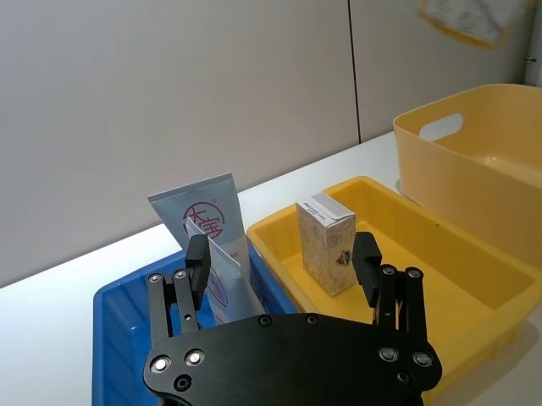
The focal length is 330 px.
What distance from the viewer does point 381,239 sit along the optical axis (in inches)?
17.24

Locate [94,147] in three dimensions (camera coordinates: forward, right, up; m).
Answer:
(0.467, -0.248, 0.080)

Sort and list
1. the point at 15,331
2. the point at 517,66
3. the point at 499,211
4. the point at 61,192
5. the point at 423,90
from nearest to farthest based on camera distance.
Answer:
the point at 499,211 < the point at 15,331 < the point at 61,192 < the point at 423,90 < the point at 517,66

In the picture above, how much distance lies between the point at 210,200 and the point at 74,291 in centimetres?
30.7

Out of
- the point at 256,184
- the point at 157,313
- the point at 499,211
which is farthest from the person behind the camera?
the point at 256,184

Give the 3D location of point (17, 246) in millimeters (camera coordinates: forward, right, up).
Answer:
(472, -362, -61)

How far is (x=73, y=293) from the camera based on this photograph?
44.4 centimetres

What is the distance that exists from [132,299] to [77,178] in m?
0.214

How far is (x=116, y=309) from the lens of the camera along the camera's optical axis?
0.365 metres

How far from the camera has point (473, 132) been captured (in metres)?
0.517

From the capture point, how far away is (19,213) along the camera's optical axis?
0.455 meters

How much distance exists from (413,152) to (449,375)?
27.3 centimetres

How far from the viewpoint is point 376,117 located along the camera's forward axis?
698 mm

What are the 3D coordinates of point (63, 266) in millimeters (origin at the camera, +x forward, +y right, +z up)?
(496, -310, -93)

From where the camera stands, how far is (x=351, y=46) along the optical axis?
591 mm

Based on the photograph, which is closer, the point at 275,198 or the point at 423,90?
the point at 275,198

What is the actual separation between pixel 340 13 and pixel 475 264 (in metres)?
0.450

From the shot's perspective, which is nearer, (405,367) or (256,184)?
(405,367)

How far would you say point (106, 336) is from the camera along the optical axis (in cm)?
31.6

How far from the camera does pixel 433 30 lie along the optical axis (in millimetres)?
651

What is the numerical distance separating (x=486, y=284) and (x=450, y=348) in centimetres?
11.8

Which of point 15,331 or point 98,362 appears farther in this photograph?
point 15,331

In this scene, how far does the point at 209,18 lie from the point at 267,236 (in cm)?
32.1
